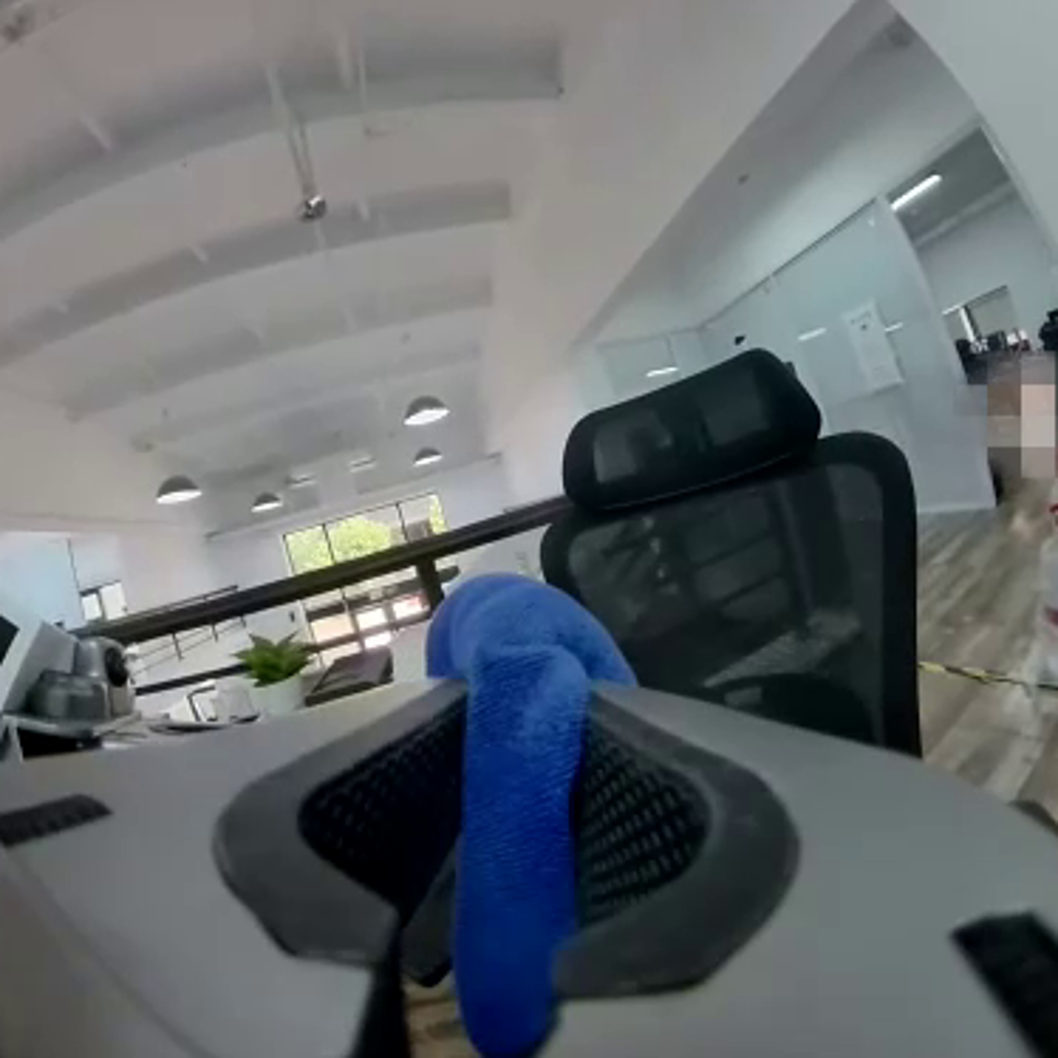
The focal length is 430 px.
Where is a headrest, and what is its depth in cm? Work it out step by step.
Location: (742, 417)
Endpoints: (564, 475), (808, 393)
Size in the image = sqrt((808 - 564)**2 + (475 - 393)**2) = 257 px
True size ~ 34.4 cm
Depth = focal length * true size / size in the image = 430 * 34.4 / 257 = 57.6 cm
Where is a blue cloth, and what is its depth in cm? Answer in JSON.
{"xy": [530, 654], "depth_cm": 8.9}
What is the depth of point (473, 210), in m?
3.557
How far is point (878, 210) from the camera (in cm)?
226.8
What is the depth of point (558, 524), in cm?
67.7
